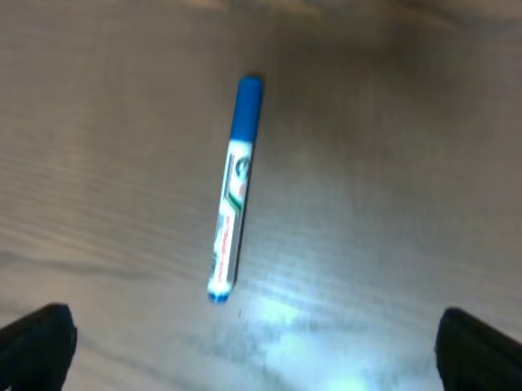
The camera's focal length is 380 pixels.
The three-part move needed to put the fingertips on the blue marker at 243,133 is 0.00 m left, 0.00 m up and 0.15 m forward.
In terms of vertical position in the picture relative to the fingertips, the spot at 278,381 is further down.
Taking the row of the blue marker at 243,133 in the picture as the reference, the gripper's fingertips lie below it.
